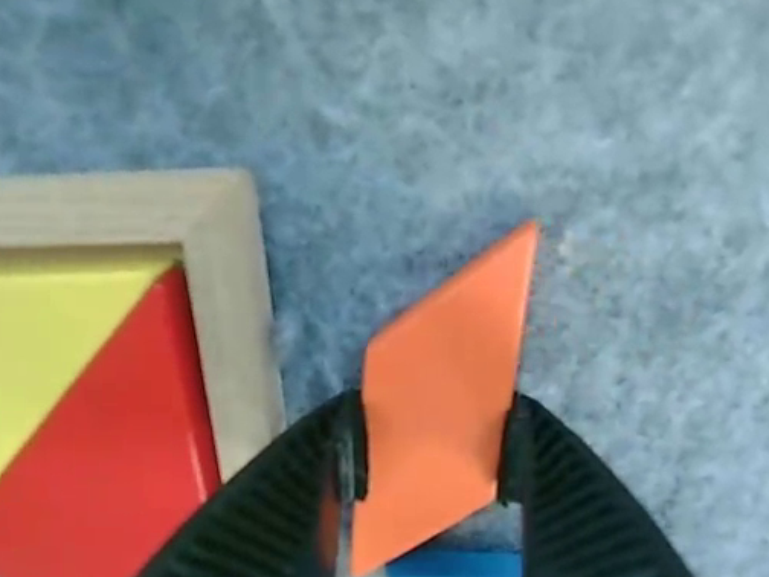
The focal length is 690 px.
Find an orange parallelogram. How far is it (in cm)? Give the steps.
Pixel: (438, 371)
Edges: (362, 385), (508, 408)
Apparent span = sqrt((508 - 362)^2 + (408 - 385)^2) = 148 px
Real span: about 2.5 cm
Depth = focal length * real span / apparent span = 690 * 2.5 / 148 = 11.7 cm
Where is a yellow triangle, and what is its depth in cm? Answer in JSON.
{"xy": [35, 312], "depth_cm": 10.7}
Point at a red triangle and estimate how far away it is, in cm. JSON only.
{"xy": [116, 467], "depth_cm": 11.6}
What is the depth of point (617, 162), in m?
0.11
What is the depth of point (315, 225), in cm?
11.2
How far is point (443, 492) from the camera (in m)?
0.12
